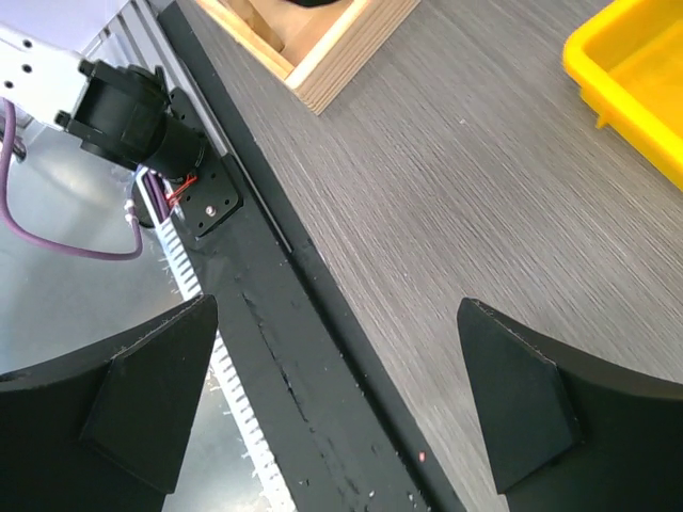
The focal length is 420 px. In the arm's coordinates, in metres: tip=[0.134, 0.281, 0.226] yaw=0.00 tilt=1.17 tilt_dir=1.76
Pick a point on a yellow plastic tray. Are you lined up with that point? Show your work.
Yellow plastic tray: pixel (624, 56)
Spot straight below the gripper: (447, 339)
Offset right in the image ≈ 0.149 m
Offset up in the image ≈ 0.208 m
Image right, in the arm's axes = (cos(yaw), sin(yaw)) = (cos(0.00), sin(0.00)) = (1.000, 0.000)
Image up, in the arm's axes = (-sin(yaw), cos(yaw)) = (0.000, 1.000)
Move = offset right * image right + offset up * image up = 0.149 * (1.000, 0.000) + 0.208 * (0.000, 1.000) = (0.149, 0.208) m
New position = tip + move = (0.134, 0.281) + (0.149, 0.208) = (0.283, 0.489) m
Distance to move = sqrt(0.149^2 + 0.208^2) = 0.256 m
Lined up (within 0.02 m)? 0.256 >= 0.02, so no
